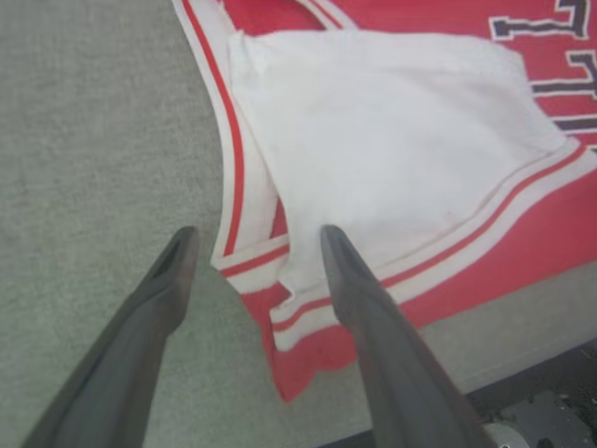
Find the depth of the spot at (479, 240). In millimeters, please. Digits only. 142
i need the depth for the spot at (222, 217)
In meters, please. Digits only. 0.127
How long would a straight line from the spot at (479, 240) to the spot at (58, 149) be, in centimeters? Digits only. 18.4
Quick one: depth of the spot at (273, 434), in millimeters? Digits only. 135
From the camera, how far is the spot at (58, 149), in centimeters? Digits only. 11.9
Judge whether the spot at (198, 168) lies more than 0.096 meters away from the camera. Yes.
